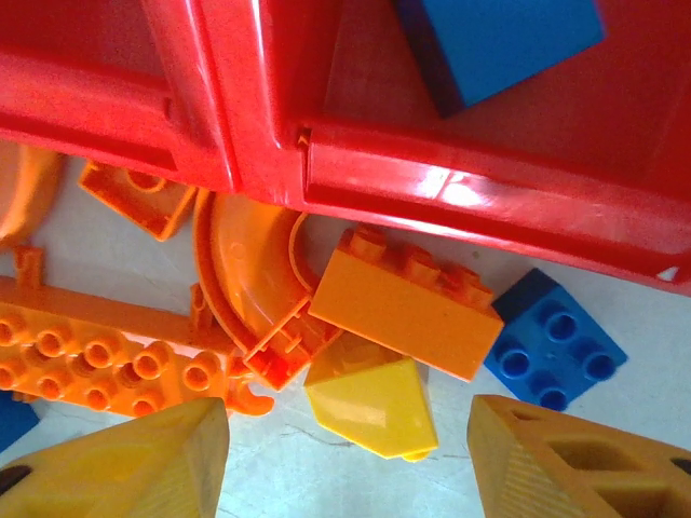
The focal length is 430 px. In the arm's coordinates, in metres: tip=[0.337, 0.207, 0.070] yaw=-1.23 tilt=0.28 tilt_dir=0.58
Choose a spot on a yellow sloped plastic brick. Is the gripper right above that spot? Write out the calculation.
Yellow sloped plastic brick: pixel (373, 394)
Going straight down, the gripper lands at: (352, 372)
Gap right in the image ≈ 0.006 m
Gap up in the image ≈ -0.006 m
Image right, in the arm's axes = (cos(yaw), sin(yaw)) = (cos(-1.23), sin(-1.23)) = (0.334, -0.942)
Image up, in the arm's axes = (-sin(yaw), cos(yaw)) = (0.942, 0.334)
Move = gap right * image right + gap up * image up = 0.006 * (0.334, -0.942) + (-0.006) * (0.942, 0.334) = (-0.004, -0.008) m
Target = tip + move = (0.337, 0.207) + (-0.004, -0.008) = (0.333, 0.199) m
Length of the move = sqrt((-0.004)^2 + (-0.008)^2) = 0.009 m
Lined up (within 0.02 m)? 0.009 < 0.02, so yes
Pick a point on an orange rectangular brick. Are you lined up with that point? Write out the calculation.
Orange rectangular brick: pixel (406, 308)
Going straight down, the gripper lands at: (352, 372)
Gap right in the image ≈ 0.014 m
Gap up in the image ≈ 0.019 m
Image right, in the arm's axes = (cos(yaw), sin(yaw)) = (cos(-1.23), sin(-1.23)) = (0.334, -0.942)
Image up, in the arm's axes = (-sin(yaw), cos(yaw)) = (0.942, 0.334)
Move = gap right * image right + gap up * image up = 0.014 * (0.334, -0.942) + 0.019 * (0.942, 0.334) = (0.023, -0.007) m
Target = tip + move = (0.337, 0.207) + (0.023, -0.007) = (0.360, 0.200) m
Length of the move = sqrt(0.023^2 + (-0.007)^2) = 0.024 m
Lined up (within 0.02 m)? 0.024 >= 0.02, so no
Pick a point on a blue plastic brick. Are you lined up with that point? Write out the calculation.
Blue plastic brick: pixel (497, 38)
Going straight down, the gripper lands at: (352, 372)
Gap right in the image ≈ 0.032 m
Gap up in the image ≈ 0.081 m
Image right, in the arm's axes = (cos(yaw), sin(yaw)) = (cos(-1.23), sin(-1.23)) = (0.334, -0.942)
Image up, in the arm's axes = (-sin(yaw), cos(yaw)) = (0.942, 0.334)
Move = gap right * image right + gap up * image up = 0.032 * (0.334, -0.942) + 0.081 * (0.942, 0.334) = (0.087, -0.003) m
Target = tip + move = (0.337, 0.207) + (0.087, -0.003) = (0.424, 0.204) m
Length of the move = sqrt(0.087^2 + (-0.003)^2) = 0.087 m
Lined up (within 0.02 m)? 0.087 >= 0.02, so no
